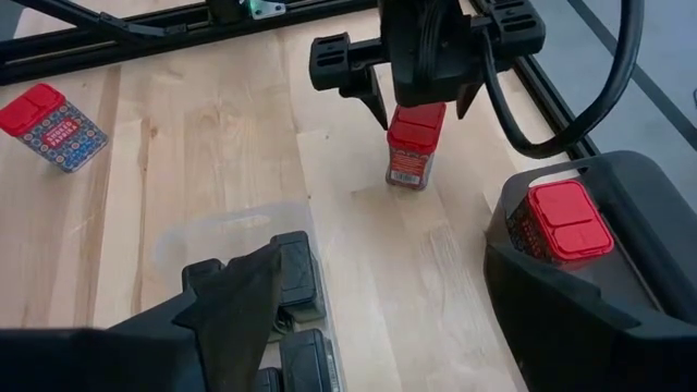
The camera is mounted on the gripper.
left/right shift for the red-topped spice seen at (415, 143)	right: 48 mm
